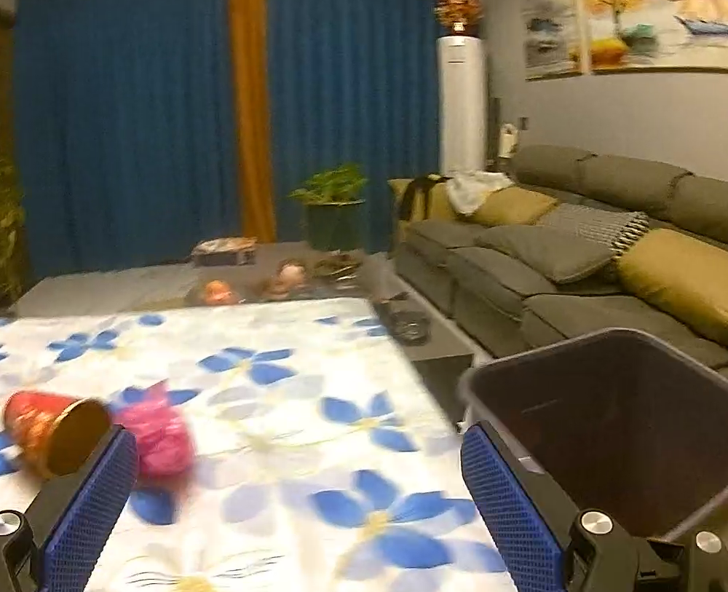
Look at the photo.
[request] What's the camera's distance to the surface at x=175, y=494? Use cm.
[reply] ~27.8 centimeters
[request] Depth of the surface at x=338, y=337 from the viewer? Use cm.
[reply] ~54.2 centimeters
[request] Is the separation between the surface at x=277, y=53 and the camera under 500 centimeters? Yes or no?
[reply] yes
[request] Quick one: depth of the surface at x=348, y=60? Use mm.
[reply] ~3062 millimeters
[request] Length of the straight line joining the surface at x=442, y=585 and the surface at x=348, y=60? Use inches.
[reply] ~135.5 inches
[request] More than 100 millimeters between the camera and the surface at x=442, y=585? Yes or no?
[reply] yes
